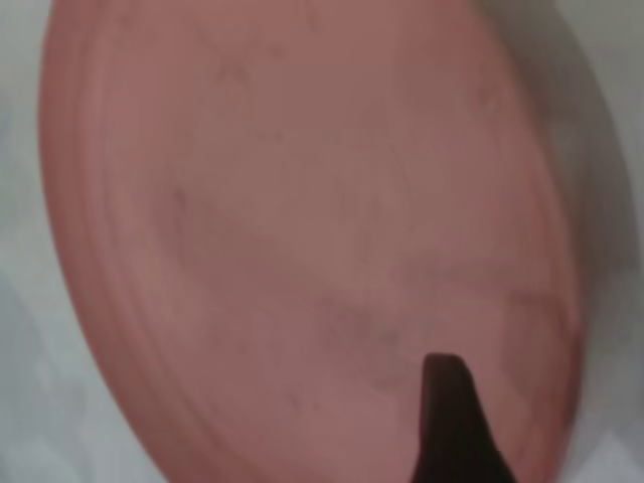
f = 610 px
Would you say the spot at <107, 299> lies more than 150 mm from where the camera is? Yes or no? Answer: Yes
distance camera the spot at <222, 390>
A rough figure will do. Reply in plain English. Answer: From the look of it, the spot at <222, 390> is 235 mm from the camera.
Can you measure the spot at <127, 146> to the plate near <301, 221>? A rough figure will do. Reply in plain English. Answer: The Euclidean distance from the spot at <127, 146> to the plate near <301, 221> measures 91 mm.
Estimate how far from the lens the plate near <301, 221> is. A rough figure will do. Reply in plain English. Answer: The distance from the camera to the plate near <301, 221> comes out to 184 mm.
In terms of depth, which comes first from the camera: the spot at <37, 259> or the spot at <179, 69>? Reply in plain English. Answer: Of the spot at <37, 259> and the spot at <179, 69>, the shallower in depth is the spot at <179, 69>.
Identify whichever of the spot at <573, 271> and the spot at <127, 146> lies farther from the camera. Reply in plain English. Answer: Depth comparison of the spot at <573, 271> and the spot at <127, 146>: the farther is the spot at <127, 146>.
